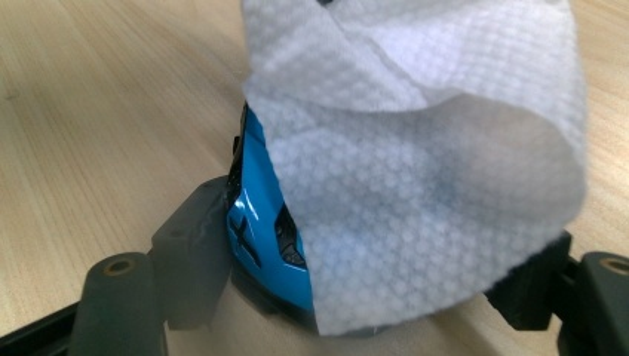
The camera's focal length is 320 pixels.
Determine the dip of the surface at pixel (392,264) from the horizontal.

15 degrees

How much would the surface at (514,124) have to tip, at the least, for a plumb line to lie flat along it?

36 degrees

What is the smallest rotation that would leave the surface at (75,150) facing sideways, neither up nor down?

90 degrees

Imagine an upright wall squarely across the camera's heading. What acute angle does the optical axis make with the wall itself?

30 degrees

